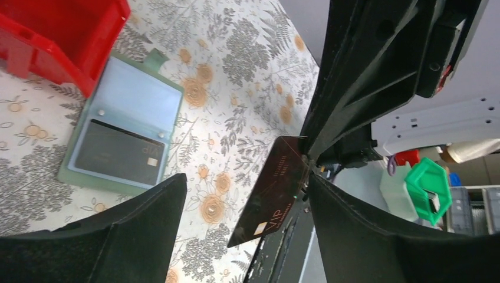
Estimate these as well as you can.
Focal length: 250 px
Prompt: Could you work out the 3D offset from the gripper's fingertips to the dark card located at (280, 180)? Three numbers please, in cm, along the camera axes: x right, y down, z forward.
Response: (2.0, 0.4, 1.0)

